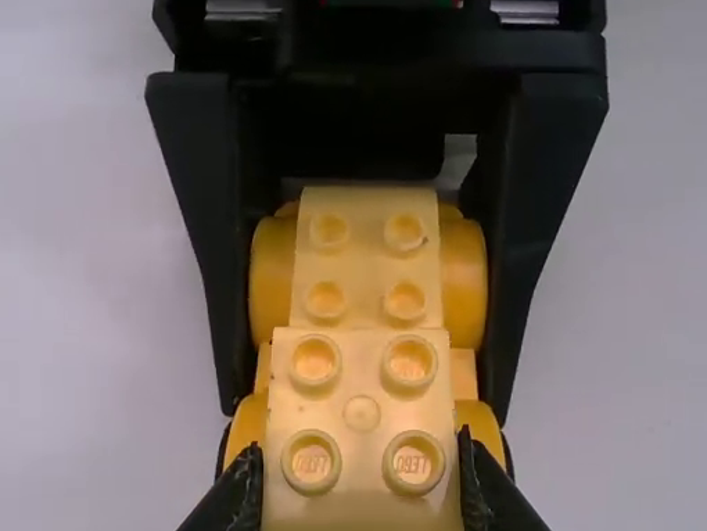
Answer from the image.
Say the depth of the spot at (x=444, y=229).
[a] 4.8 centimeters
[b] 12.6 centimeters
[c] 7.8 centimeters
b

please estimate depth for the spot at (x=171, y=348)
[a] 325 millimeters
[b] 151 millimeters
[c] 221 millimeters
b

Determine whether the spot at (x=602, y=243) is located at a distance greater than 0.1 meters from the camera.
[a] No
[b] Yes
b

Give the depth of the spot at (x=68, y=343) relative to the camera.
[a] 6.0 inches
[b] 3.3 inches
a

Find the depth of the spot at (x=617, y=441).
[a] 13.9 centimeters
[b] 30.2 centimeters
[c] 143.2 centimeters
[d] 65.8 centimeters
a

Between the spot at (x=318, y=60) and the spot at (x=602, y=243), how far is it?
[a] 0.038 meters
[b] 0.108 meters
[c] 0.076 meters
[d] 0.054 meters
b

